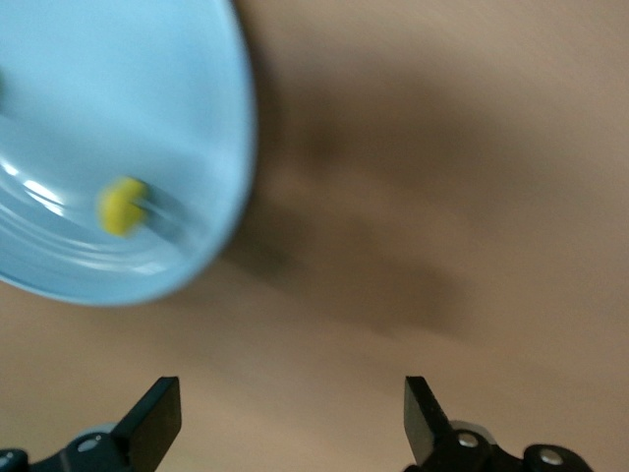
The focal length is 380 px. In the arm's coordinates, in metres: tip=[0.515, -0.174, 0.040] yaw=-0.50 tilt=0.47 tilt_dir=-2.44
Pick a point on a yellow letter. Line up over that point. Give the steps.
Yellow letter: pixel (122, 206)
Going straight down, the gripper lands at: (312, 314)
Error right in the picture ~ -0.081 m
Error up in the picture ~ 0.066 m
Picture right, in the arm's axes = (cos(yaw), sin(yaw)) = (cos(-0.50), sin(-0.50)) = (0.878, -0.479)
Picture up, in the arm's axes = (-sin(yaw), cos(yaw)) = (0.479, 0.878)
Move = error right * picture right + error up * picture up = -0.081 * (0.878, -0.479) + 0.066 * (0.479, 0.878) = (-0.040, 0.097) m
Target = tip + move = (0.515, -0.174) + (-0.040, 0.097) = (0.475, -0.077) m
Distance to move = sqrt((-0.040)**2 + 0.097**2) = 0.105 m
Lined up to begin with (within 0.02 m)? 0.105 >= 0.02, so no
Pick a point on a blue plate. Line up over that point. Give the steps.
Blue plate: pixel (118, 108)
Going straight down, the gripper lands at: (312, 314)
Error right in the picture ~ -0.083 m
Error up in the picture ~ 0.105 m
Picture right, in the arm's axes = (cos(yaw), sin(yaw)) = (cos(-0.50), sin(-0.50)) = (0.878, -0.479)
Picture up, in the arm's axes = (-sin(yaw), cos(yaw)) = (0.479, 0.878)
Move = error right * picture right + error up * picture up = -0.083 * (0.878, -0.479) + 0.105 * (0.479, 0.878) = (-0.023, 0.132) m
Target = tip + move = (0.515, -0.174) + (-0.023, 0.132) = (0.492, -0.042) m
Distance to move = sqrt((-0.023)**2 + 0.132**2) = 0.134 m
Lined up to begin with (within 0.02 m)? 0.134 >= 0.02, so no
